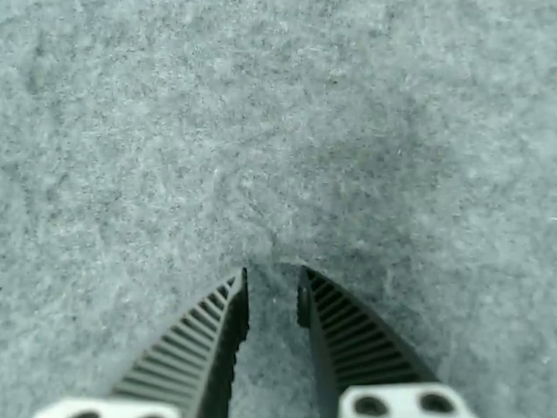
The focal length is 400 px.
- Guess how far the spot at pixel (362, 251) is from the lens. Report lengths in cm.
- 14cm
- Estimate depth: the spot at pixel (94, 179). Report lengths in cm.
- 15cm
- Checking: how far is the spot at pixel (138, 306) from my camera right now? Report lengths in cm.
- 14cm
